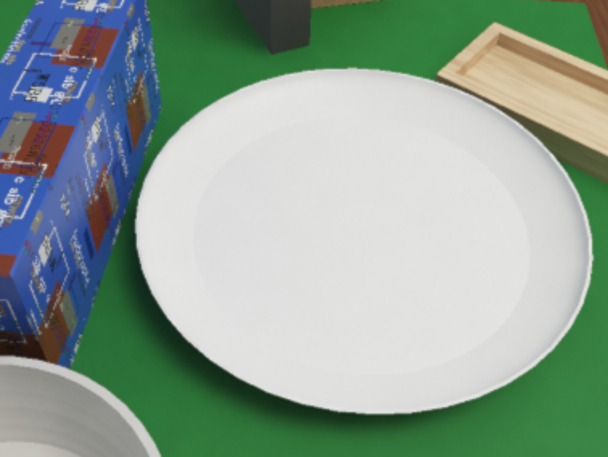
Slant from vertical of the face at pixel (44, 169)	90 deg
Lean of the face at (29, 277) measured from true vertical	0 deg
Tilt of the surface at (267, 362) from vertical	68 deg
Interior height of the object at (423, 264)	12 mm
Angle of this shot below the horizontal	49 deg
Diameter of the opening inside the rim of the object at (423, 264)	177 mm
